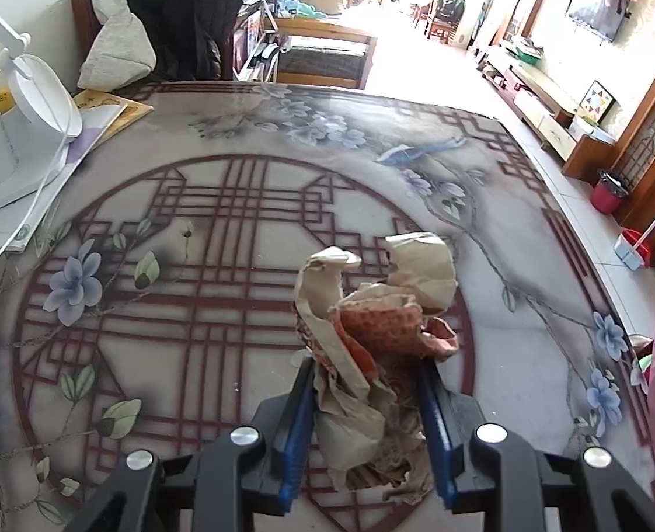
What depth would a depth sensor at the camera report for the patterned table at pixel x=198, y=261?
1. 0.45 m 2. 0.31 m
2
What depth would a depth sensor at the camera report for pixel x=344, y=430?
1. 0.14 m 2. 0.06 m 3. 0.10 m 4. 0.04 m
3
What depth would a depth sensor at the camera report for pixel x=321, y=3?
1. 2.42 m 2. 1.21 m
1
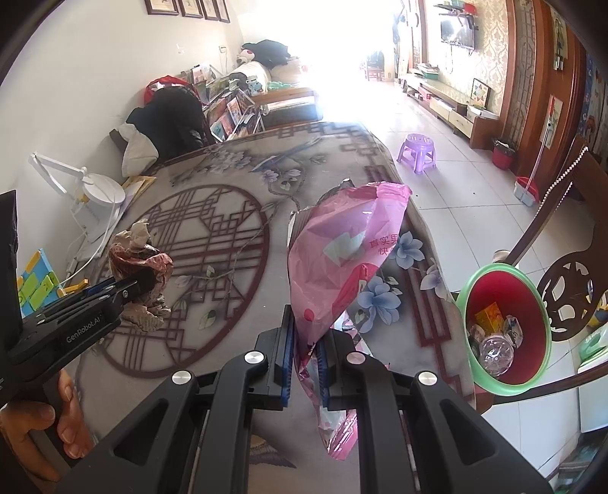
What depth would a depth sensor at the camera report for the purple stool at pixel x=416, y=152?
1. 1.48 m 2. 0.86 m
1
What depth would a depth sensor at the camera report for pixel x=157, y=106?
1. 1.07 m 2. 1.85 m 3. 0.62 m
3
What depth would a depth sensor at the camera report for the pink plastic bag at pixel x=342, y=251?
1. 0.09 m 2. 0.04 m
1
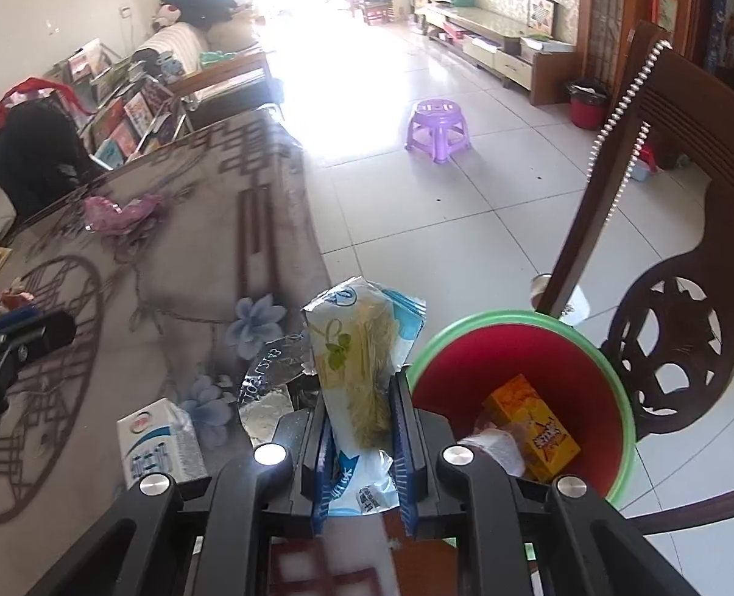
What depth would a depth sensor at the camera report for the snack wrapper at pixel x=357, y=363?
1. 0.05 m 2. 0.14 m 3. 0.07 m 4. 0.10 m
4
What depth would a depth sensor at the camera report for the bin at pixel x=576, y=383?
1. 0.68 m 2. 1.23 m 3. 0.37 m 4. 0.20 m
3
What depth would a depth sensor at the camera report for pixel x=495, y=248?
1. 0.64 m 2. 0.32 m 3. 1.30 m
3
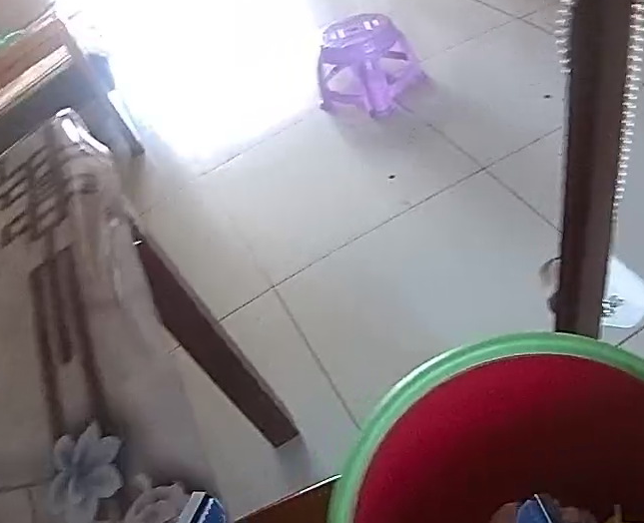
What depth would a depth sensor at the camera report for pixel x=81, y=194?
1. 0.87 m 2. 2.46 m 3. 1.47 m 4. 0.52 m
4
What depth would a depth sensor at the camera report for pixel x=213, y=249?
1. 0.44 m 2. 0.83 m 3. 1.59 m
3
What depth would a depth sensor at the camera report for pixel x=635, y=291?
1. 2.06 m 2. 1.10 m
2
